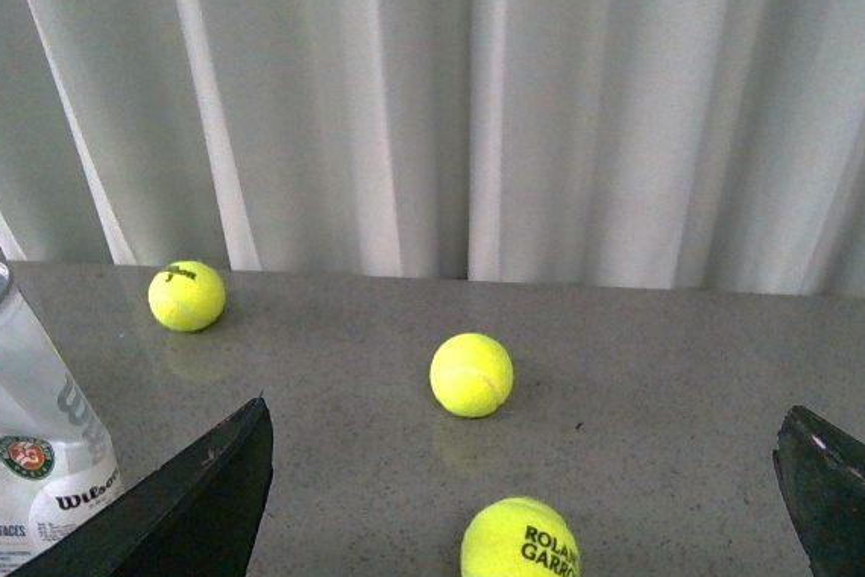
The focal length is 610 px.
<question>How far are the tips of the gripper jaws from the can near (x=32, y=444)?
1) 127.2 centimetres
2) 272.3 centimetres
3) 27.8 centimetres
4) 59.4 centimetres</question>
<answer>3) 27.8 centimetres</answer>
